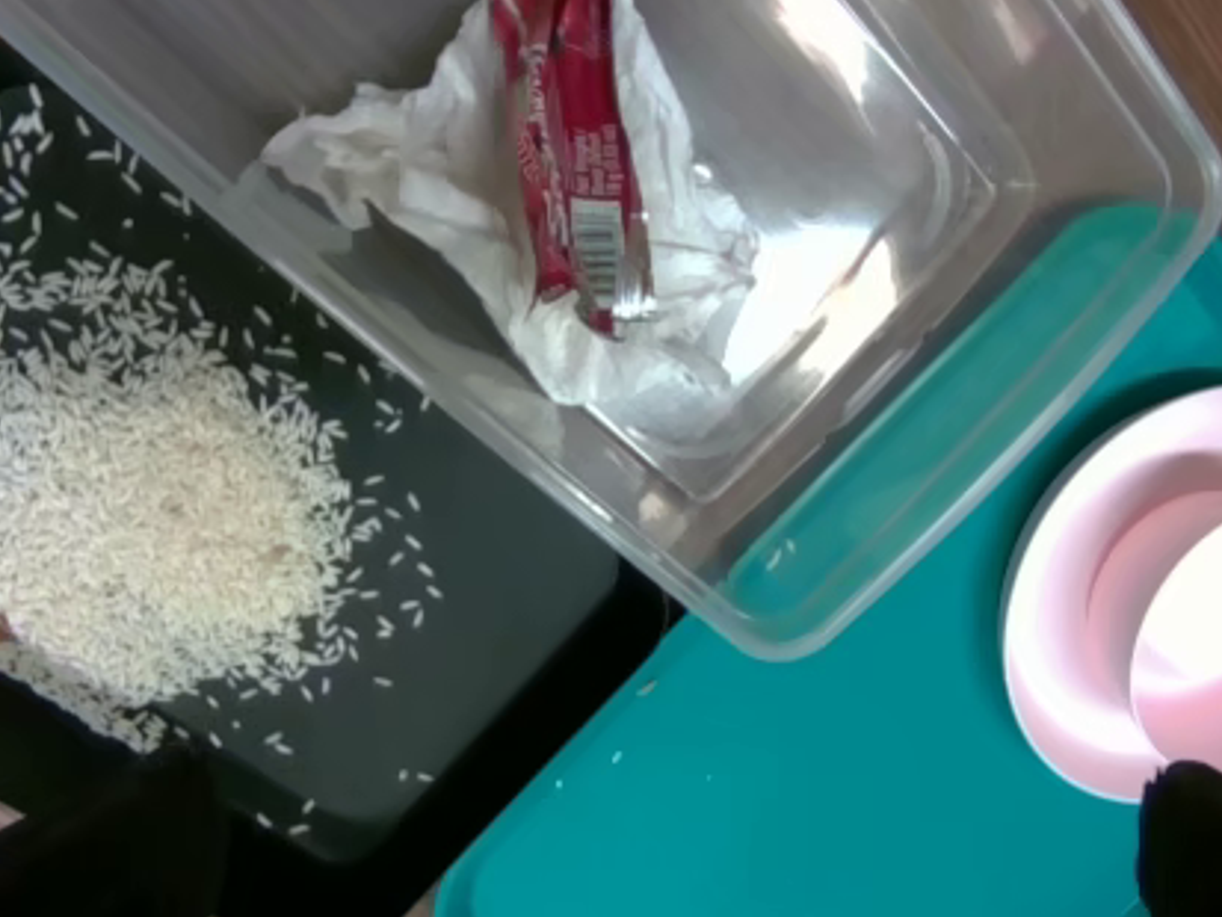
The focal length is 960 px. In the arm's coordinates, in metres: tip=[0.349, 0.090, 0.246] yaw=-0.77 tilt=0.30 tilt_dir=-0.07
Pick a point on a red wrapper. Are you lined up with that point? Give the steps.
Red wrapper: at (560, 158)
Spot straight below the gripper: (523, 390)
Offset right in the image ≈ 0.012 m
Offset up in the image ≈ 0.069 m
Image right, in the arm's axes = (cos(yaw), sin(yaw)) = (cos(-0.77), sin(-0.77)) = (0.718, -0.696)
Image up, in the arm's axes = (-sin(yaw), cos(yaw)) = (0.696, 0.718)
Move = offset right * image right + offset up * image up = 0.012 * (0.718, -0.696) + 0.069 * (0.696, 0.718) = (0.057, 0.041) m
Target = tip + move = (0.349, 0.090) + (0.057, 0.041) = (0.406, 0.131) m
Distance to move = sqrt(0.057^2 + 0.041^2) = 0.070 m
Lined up (within 0.02 m)? 0.070 >= 0.02, so no
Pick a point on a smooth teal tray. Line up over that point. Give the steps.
Smooth teal tray: at (797, 823)
Spot straight below the gripper: (523, 390)
Offset right in the image ≈ 0.110 m
Offset up in the image ≈ -0.197 m
Image right, in the arm's axes = (cos(yaw), sin(yaw)) = (cos(-0.77), sin(-0.77)) = (0.718, -0.696)
Image up, in the arm's axes = (-sin(yaw), cos(yaw)) = (0.696, 0.718)
Move = offset right * image right + offset up * image up = 0.110 * (0.718, -0.696) + (-0.197) * (0.696, 0.718) = (-0.058, -0.218) m
Target = tip + move = (0.349, 0.090) + (-0.058, -0.218) = (0.291, -0.128) m
Distance to move = sqrt((-0.058)^2 + (-0.218)^2) = 0.226 m
Lined up to begin with (within 0.02 m)? 0.226 >= 0.02, so no
